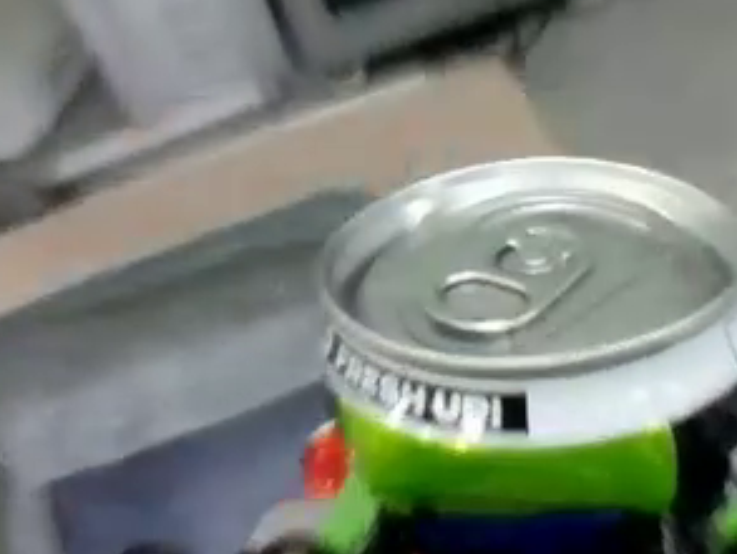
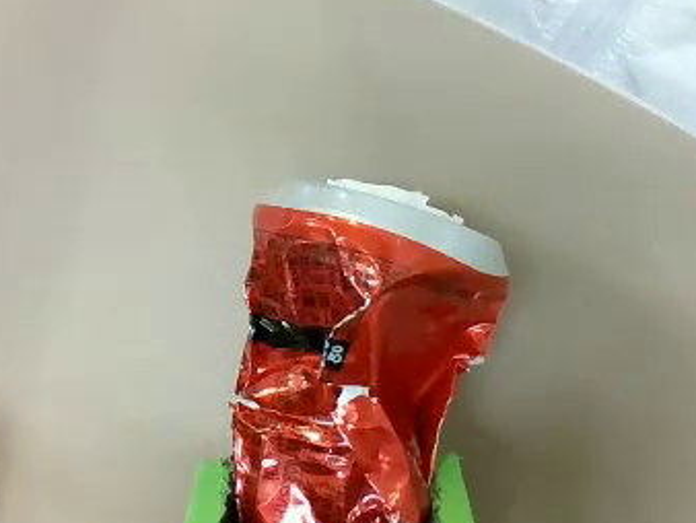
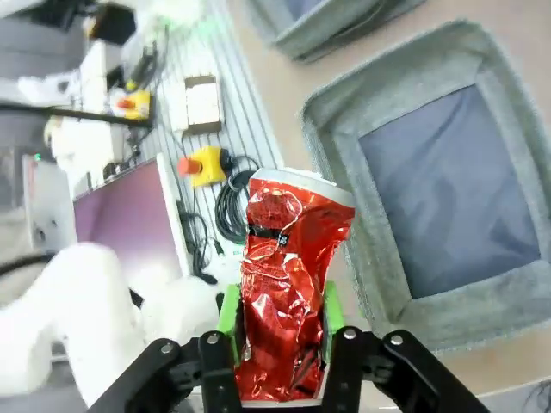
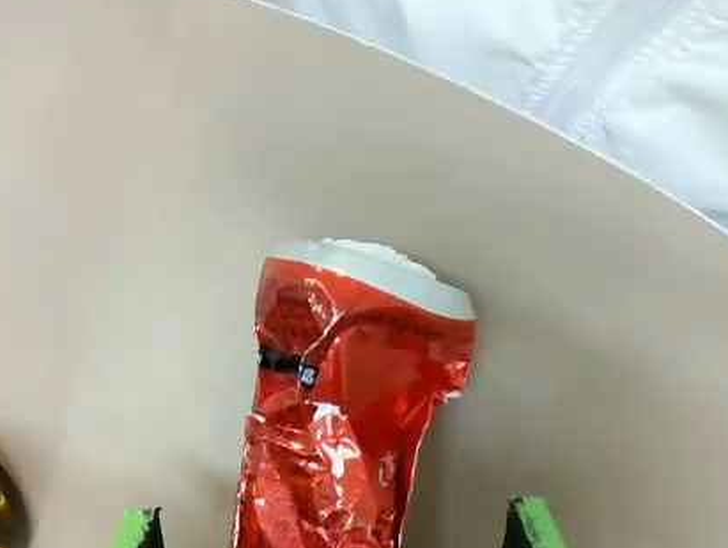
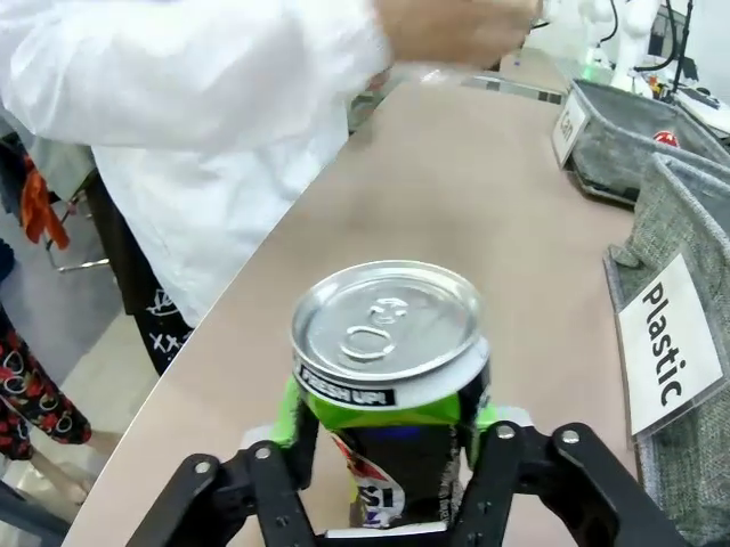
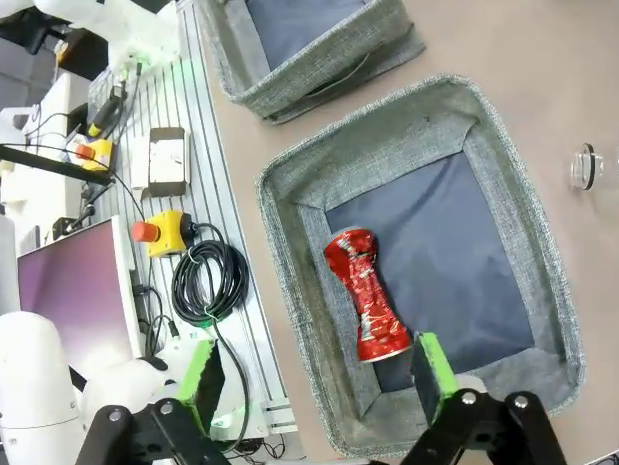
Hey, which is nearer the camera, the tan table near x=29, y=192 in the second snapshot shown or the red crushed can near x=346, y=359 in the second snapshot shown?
The red crushed can.
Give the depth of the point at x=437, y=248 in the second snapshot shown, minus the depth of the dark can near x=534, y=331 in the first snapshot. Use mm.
29 millimeters.
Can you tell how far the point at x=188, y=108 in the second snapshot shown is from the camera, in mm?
192 millimeters.
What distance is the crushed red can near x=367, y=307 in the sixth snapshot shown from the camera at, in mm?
318 millimeters.
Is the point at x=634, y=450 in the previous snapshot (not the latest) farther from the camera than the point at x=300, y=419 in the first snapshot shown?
No.
